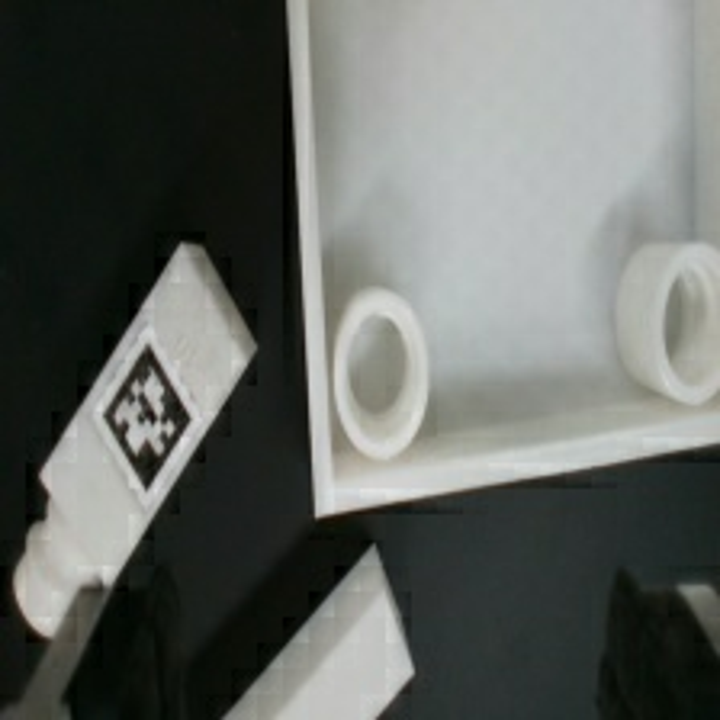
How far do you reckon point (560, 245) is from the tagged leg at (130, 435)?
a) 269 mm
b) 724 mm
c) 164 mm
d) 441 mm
c) 164 mm
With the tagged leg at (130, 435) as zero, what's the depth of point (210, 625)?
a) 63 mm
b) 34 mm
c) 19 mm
b) 34 mm
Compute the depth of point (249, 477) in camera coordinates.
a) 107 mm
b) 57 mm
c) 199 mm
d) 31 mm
c) 199 mm
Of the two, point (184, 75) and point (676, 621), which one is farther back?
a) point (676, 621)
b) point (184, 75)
b) point (184, 75)
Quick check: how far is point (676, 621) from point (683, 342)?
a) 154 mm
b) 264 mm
a) 154 mm
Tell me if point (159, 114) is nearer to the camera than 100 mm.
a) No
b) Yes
a) No
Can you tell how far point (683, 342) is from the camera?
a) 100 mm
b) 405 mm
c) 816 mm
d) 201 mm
d) 201 mm
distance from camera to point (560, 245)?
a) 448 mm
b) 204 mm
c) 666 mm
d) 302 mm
b) 204 mm
